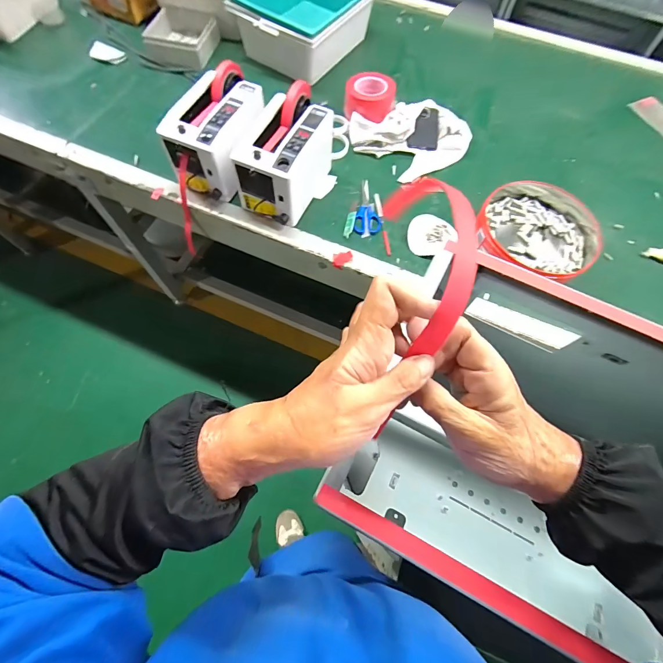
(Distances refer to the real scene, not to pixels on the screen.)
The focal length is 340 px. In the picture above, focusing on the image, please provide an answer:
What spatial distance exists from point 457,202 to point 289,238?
1.884 ft

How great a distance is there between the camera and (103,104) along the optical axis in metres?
0.87

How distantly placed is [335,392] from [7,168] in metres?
2.13

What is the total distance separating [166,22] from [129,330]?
3.862ft

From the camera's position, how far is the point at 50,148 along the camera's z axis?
2.591ft

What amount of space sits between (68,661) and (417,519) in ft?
1.61

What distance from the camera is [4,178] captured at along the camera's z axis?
1.53 metres

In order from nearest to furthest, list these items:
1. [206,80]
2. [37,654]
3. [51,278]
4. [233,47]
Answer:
1. [37,654]
2. [206,80]
3. [233,47]
4. [51,278]

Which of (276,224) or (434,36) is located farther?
(434,36)

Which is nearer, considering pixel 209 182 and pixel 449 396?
pixel 449 396

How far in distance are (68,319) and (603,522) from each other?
1660 millimetres

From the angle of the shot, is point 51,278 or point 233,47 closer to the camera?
point 233,47

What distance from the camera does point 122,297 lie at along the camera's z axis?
156.6 centimetres

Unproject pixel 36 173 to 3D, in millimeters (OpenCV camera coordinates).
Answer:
(-1392, -746, 1595)

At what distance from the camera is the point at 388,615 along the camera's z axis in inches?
9.73

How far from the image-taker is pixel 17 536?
18.9 cm

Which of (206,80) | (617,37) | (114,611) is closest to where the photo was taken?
(114,611)

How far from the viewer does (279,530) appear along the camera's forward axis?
112.1 centimetres

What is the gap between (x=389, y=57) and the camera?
1020 mm

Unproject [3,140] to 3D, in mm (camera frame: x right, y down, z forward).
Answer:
(-820, -477, 846)

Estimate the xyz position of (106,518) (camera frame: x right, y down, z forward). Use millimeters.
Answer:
(-128, 106, 192)

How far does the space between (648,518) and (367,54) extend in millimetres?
1264

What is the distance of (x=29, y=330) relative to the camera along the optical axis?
51.23 inches
